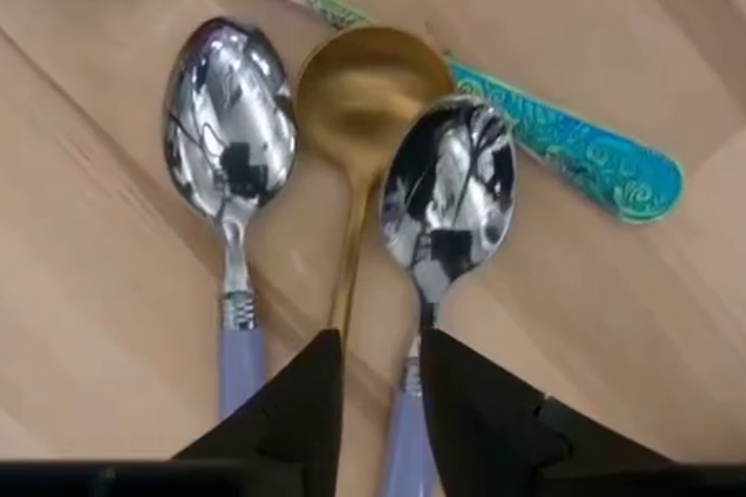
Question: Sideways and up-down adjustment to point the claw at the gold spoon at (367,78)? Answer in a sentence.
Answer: The offset is 0.4 centimeters to the left and 5.1 centimeters up.

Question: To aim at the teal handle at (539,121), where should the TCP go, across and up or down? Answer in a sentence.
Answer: Adjust 4.1 centimeters to the right and 4.0 centimeters up.

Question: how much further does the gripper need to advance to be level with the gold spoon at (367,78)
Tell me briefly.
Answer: 4.0 centimeters ahead.

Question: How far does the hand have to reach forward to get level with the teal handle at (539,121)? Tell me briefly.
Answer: 4.4 centimeters from the fingertips.

